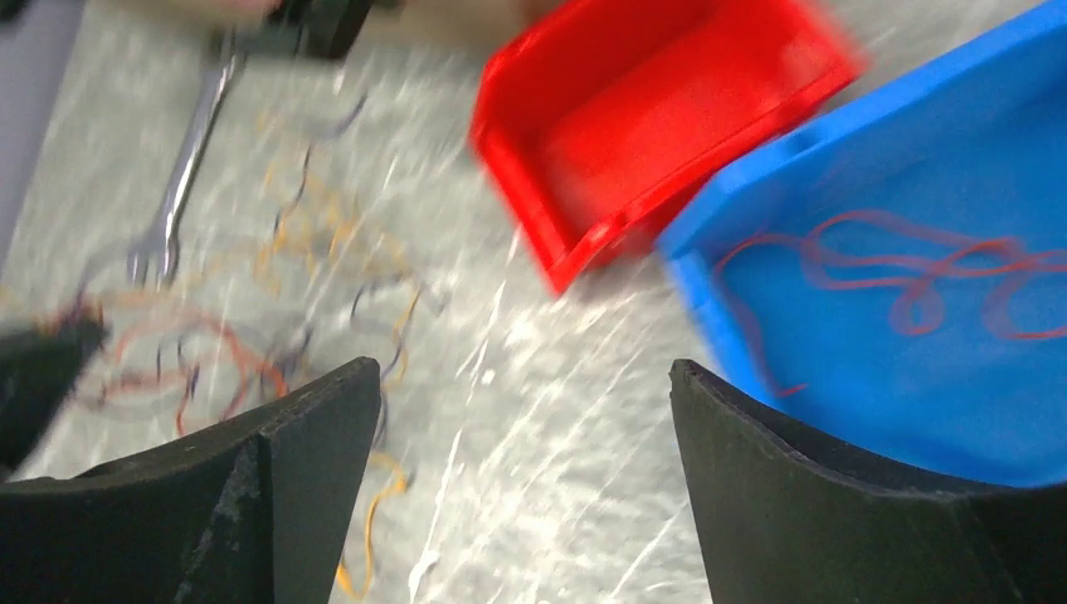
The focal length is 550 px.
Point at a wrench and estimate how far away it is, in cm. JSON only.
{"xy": [157, 246], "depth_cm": 45.0}
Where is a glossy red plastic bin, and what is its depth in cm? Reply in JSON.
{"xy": [638, 91], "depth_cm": 34.3}
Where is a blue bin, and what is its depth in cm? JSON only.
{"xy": [943, 151], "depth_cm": 28.4}
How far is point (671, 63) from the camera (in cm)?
33.9
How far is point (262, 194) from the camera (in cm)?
43.0
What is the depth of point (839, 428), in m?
0.29
